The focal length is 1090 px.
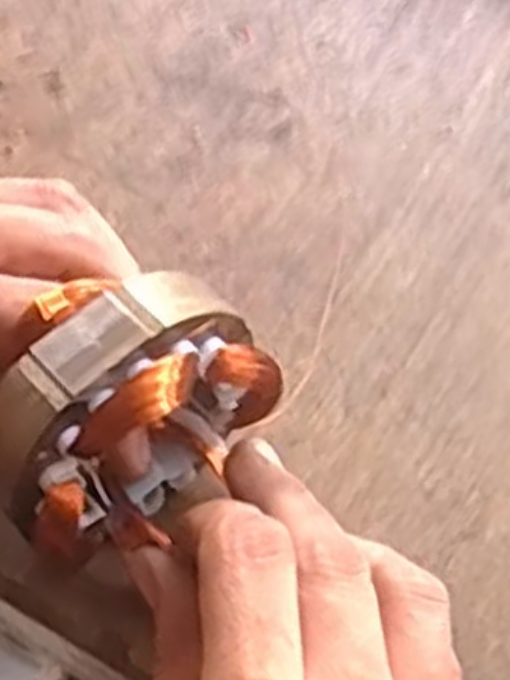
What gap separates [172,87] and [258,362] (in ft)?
0.461

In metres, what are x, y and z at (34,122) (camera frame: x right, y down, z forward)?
(-0.073, -0.072, 0.368)

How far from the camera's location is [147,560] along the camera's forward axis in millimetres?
264

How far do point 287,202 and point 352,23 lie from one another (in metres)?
0.077

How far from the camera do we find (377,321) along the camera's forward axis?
32.3cm

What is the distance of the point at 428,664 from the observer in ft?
0.755

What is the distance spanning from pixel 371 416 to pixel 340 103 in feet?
0.373

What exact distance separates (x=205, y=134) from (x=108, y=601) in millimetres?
157

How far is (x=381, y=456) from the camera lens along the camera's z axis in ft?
0.995

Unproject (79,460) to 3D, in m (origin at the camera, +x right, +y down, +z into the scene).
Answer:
(-0.040, 0.028, 0.247)

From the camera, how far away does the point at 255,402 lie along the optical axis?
0.907ft

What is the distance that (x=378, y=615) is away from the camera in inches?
9.28

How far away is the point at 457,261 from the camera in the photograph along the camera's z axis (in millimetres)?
332

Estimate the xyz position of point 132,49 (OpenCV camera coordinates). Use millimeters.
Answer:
(-41, -99, 379)

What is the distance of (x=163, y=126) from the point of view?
0.363 m

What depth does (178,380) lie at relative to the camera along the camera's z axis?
23.8 cm

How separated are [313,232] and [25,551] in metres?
0.129

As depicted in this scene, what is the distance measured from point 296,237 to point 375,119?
0.053 metres
